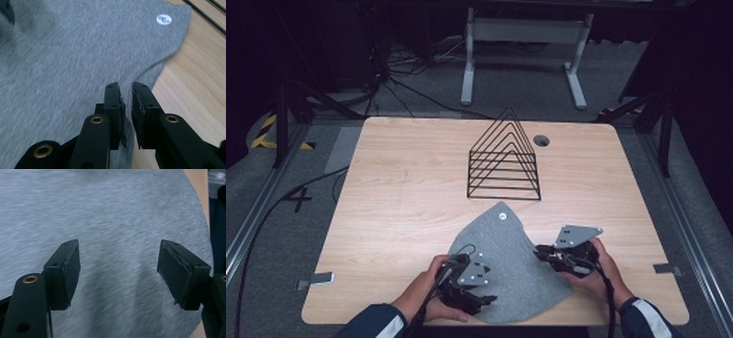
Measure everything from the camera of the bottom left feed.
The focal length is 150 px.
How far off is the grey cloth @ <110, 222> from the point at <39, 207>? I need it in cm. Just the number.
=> 7.3
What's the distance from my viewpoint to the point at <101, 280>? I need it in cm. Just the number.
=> 11.8
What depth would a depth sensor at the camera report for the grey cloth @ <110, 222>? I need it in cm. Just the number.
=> 14.1
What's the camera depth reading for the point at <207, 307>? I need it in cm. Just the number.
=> 6.9
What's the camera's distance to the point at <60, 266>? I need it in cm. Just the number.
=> 6.8
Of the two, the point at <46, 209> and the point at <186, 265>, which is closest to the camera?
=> point at <186, 265>
